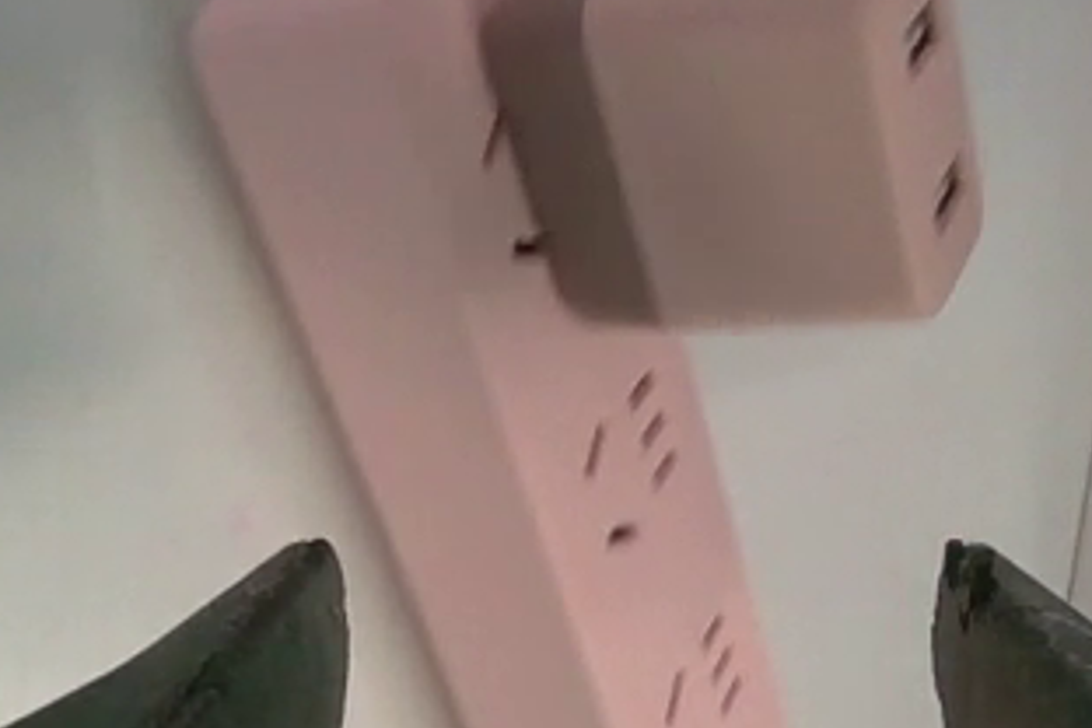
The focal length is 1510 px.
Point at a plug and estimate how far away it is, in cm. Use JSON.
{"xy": [726, 68], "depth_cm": 15.1}
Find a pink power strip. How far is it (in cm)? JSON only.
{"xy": [519, 411], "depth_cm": 17.8}
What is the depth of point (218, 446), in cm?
18.1
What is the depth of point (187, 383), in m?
0.176
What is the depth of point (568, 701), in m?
0.200
